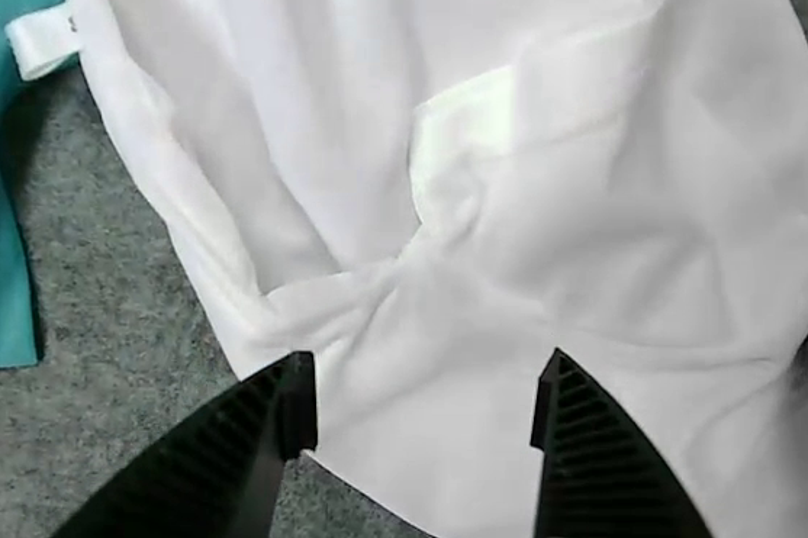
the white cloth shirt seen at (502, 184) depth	18.2cm
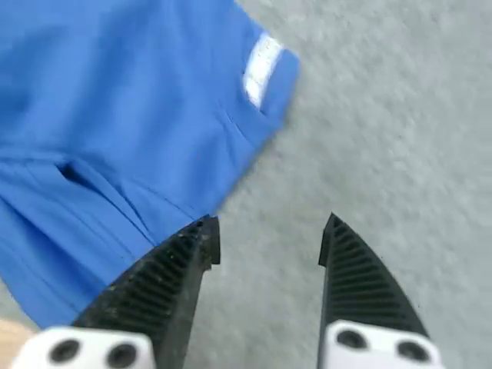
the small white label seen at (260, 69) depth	23.8cm
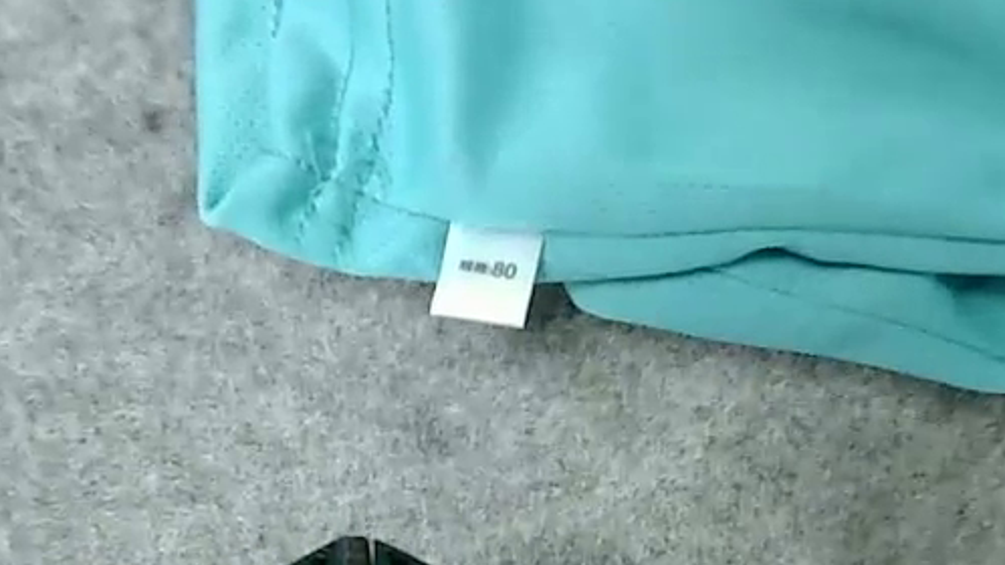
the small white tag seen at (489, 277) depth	13.8cm
